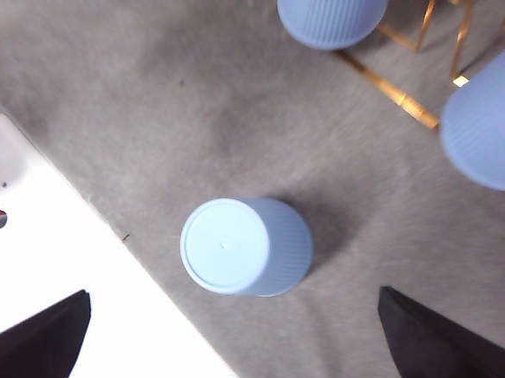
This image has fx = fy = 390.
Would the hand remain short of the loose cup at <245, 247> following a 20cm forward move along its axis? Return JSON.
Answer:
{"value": false}
